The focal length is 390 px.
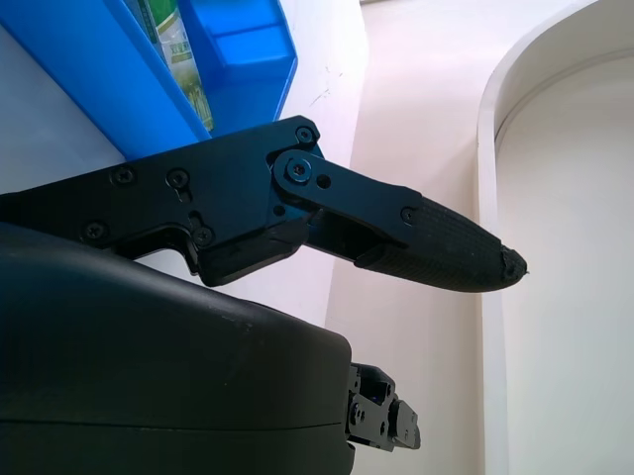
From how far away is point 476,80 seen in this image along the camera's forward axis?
2.632 feet

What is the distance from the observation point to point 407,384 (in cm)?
63.5

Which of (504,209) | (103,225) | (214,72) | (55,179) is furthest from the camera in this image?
(504,209)

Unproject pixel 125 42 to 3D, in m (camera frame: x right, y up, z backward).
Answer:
(-0.086, 0.085, -0.166)

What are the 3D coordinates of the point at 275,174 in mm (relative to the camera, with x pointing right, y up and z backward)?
(-11, 14, -86)

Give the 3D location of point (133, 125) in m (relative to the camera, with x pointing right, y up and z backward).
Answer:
(-0.104, 0.062, -0.210)

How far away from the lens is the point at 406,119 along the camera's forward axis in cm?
82.4

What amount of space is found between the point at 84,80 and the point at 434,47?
0.840m

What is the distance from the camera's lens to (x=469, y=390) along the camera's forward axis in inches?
23.71

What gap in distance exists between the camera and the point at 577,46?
0.738m

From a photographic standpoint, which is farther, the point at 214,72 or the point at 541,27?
the point at 541,27

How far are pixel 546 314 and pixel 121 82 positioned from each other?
2.199ft

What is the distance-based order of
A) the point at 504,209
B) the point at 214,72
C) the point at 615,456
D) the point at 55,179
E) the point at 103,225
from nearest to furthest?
the point at 103,225 < the point at 55,179 < the point at 214,72 < the point at 615,456 < the point at 504,209

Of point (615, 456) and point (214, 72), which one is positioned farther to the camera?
point (615, 456)

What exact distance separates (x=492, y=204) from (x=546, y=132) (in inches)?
11.21

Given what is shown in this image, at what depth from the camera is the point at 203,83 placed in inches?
11.38

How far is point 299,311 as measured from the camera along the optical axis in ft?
1.537

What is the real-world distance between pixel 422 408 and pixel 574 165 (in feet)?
1.694

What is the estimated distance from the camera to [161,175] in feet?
0.262

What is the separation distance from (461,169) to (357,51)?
293mm

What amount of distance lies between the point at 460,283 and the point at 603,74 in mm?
907

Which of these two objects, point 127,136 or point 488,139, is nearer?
point 127,136

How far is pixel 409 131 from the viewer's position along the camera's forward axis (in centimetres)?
81.1
